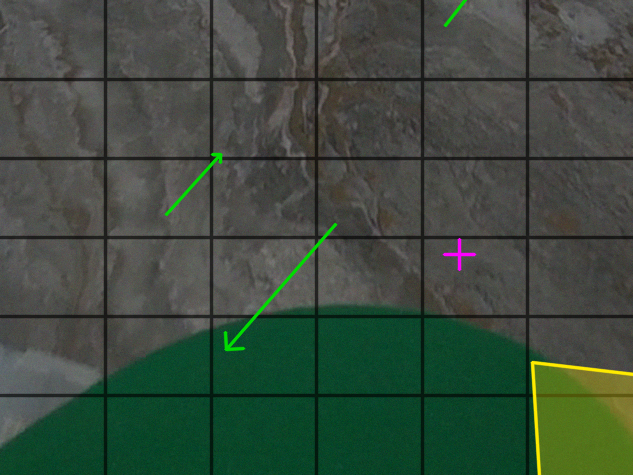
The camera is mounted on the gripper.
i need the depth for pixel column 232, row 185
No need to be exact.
Depth: 204 millimetres.

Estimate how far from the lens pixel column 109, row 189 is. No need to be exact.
It's roughly 209 millimetres from the lens.

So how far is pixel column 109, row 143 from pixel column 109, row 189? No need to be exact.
That's roughly 16 millimetres.

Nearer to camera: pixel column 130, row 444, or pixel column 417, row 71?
That's pixel column 130, row 444.

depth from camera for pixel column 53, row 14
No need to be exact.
It's roughly 232 millimetres from the lens.

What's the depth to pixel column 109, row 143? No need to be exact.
Close to 214 millimetres.

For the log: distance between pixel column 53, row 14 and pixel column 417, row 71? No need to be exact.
roughly 125 millimetres

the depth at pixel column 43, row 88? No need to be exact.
Estimated at 223 millimetres.

